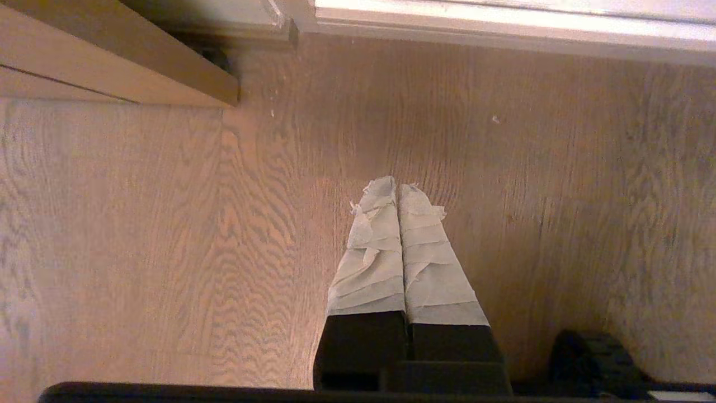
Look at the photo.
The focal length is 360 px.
Need depth of the spot at pixel column 161, row 198 from the camera. Answer: 58.6 cm.
How far away does the spot at pixel column 569, row 362 sit from the point where this was shot? Answer: 55.1 cm.
Next, the distance between the spot at pixel column 116, row 371 and the spot at pixel column 302, row 270. Answer: 38.3 cm.
